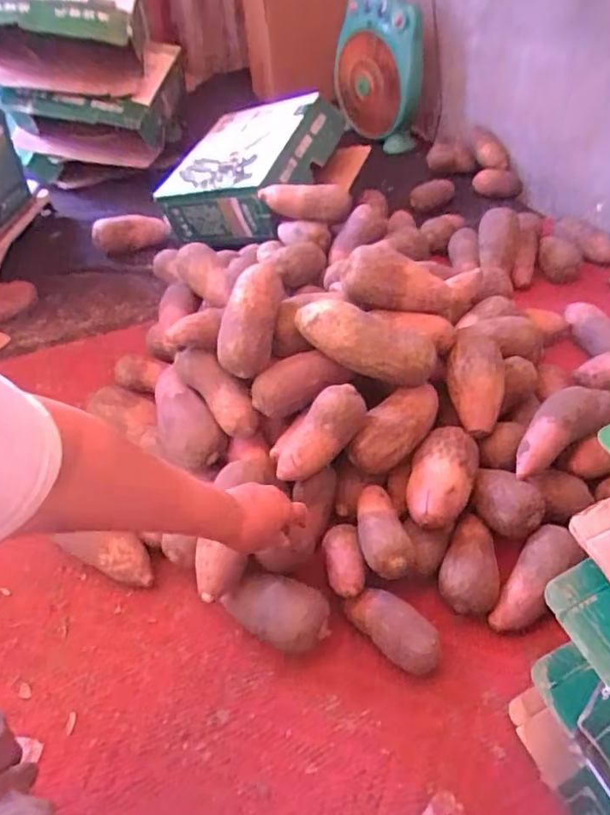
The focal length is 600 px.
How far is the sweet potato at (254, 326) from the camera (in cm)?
80.3
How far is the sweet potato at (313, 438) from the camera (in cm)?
76.8
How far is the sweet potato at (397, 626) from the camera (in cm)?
72.3
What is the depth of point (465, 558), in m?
0.740
